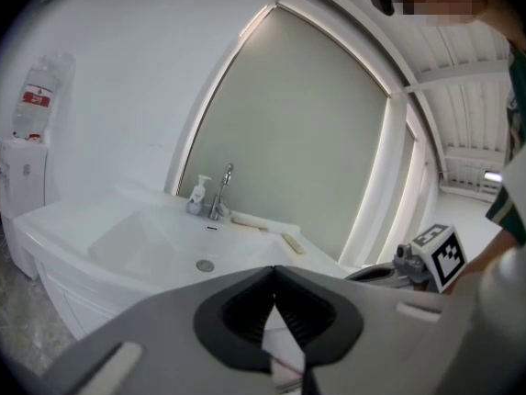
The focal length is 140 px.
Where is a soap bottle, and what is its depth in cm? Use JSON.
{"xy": [196, 199], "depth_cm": 51.7}
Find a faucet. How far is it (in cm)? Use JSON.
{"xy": [217, 209], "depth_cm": 57.3}
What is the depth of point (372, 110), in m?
1.050
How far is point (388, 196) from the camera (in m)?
1.153
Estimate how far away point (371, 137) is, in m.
1.111
